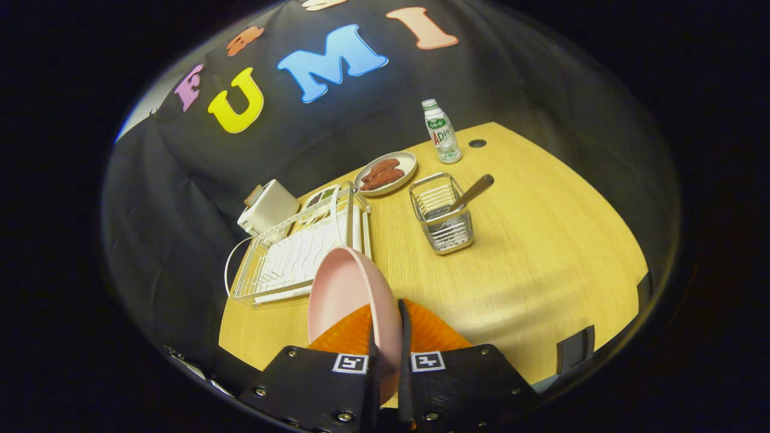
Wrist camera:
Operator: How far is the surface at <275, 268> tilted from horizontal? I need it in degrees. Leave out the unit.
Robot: 5
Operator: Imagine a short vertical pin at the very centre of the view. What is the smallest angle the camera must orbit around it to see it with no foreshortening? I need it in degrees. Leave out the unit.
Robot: 34
